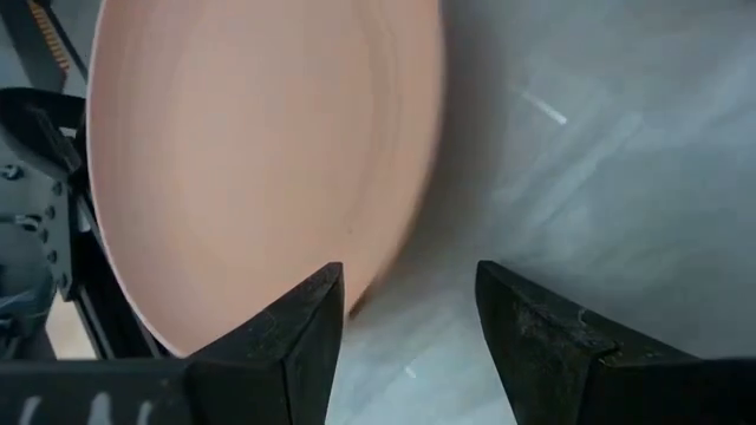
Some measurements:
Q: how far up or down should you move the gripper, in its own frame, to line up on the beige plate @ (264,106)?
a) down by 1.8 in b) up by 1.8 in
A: b
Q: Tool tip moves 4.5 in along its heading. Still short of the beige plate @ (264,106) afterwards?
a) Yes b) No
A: b
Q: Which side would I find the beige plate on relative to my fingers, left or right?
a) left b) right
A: a
